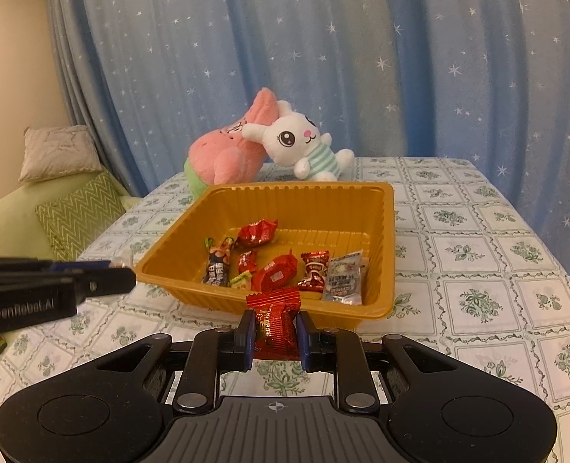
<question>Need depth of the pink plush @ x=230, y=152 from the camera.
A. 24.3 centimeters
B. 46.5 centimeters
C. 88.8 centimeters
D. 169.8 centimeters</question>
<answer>B</answer>
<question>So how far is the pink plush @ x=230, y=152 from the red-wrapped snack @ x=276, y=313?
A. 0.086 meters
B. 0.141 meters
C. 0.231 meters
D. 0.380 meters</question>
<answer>D</answer>
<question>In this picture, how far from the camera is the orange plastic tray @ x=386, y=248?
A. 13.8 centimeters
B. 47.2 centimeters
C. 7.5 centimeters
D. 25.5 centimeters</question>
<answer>D</answer>
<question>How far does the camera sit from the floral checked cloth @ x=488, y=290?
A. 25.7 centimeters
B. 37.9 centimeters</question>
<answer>A</answer>
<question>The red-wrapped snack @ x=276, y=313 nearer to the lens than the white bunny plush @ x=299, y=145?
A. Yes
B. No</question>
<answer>A</answer>
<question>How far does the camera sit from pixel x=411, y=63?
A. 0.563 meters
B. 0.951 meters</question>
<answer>A</answer>
